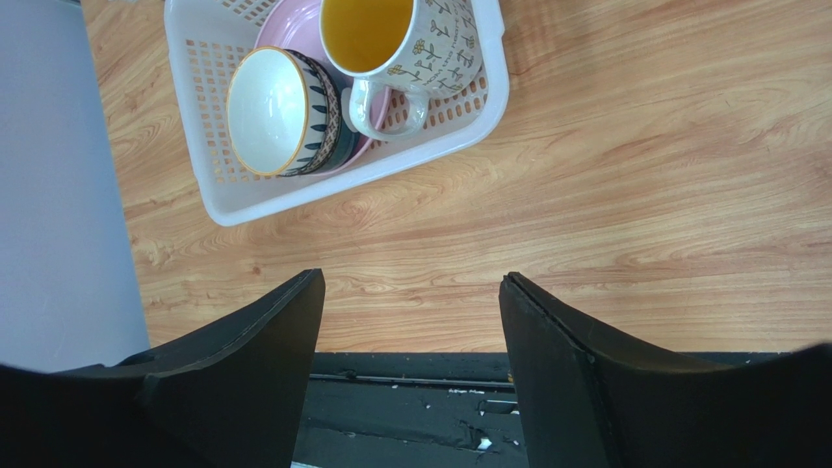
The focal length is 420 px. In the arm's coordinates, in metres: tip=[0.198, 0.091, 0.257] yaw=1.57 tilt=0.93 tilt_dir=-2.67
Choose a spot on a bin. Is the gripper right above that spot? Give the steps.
Bin: pixel (293, 200)
Spot straight below the gripper: (562, 229)
Error right in the picture ≈ -0.209 m
Error up in the picture ≈ 0.027 m
Picture right, in the arm's axes = (cos(yaw), sin(yaw)) = (cos(1.57), sin(1.57)) = (0.001, 1.000)
Picture up, in the arm's axes = (-sin(yaw), cos(yaw)) = (-1.000, 0.001)
Move = error right × picture right + error up × picture up = -0.209 × (0.001, 1.000) + 0.027 × (-1.000, 0.001) = (-0.027, -0.209) m
New position = tip + move = (0.198, 0.091) + (-0.027, -0.209) = (0.171, -0.118) m
Length of the move = √((-0.027)² + (-0.209)²) = 0.211 m
Lined up (within 0.02 m)? 0.211 ≥ 0.02, so no
